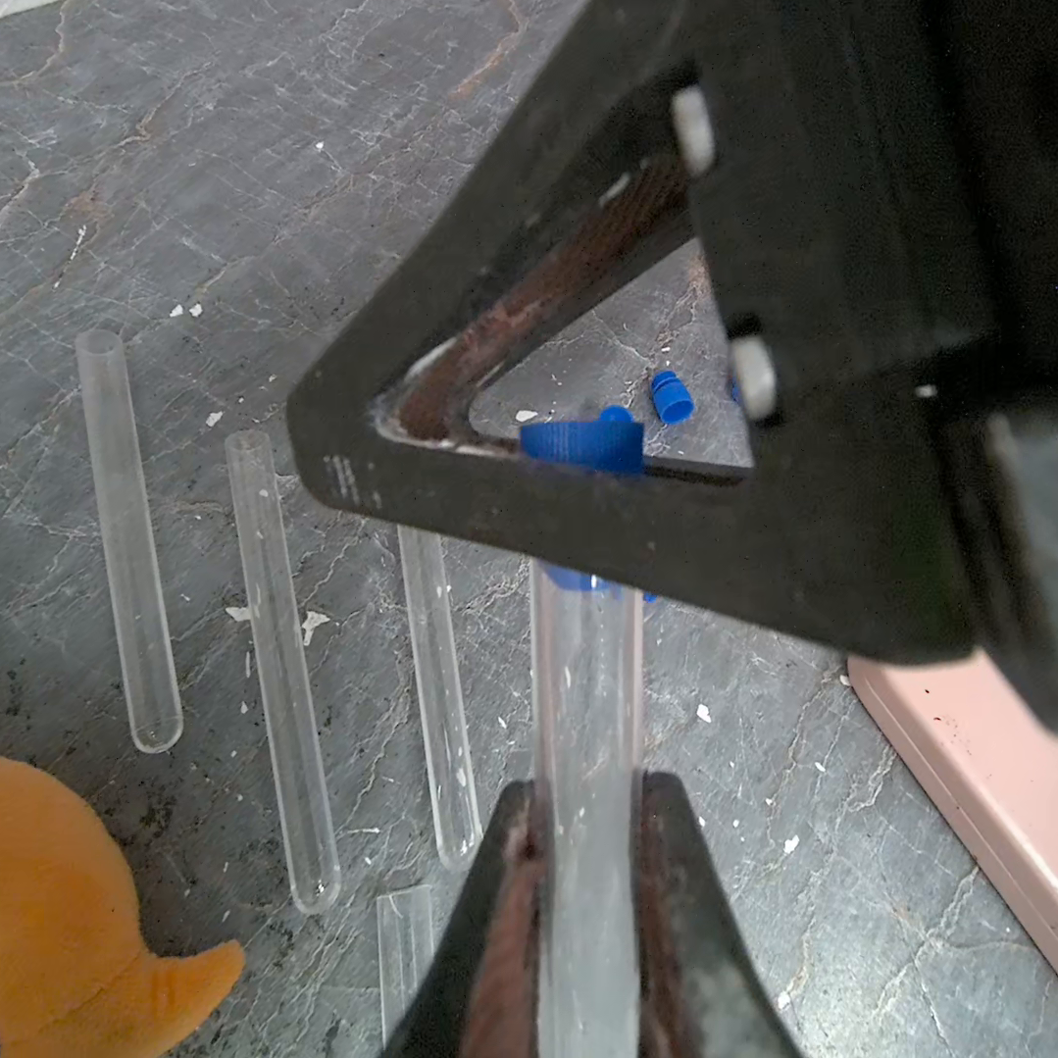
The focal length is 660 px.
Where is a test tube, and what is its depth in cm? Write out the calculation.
Position in the image: (309, 838)
Edge pixels: (244, 432), (320, 911)
Apparent size = sqrt((320 - 244)^2 + (911 - 432)^2) = 485 px
Physical size ≈ 15.8 cm
Distance from the camera = focal length * physical size / apparent size = 660 * 15.8 / 485 = 21.5 cm
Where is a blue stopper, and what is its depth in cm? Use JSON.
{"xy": [675, 406], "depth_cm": 29.3}
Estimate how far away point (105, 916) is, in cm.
17.2
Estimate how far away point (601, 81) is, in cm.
6.1
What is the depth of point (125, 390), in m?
0.257
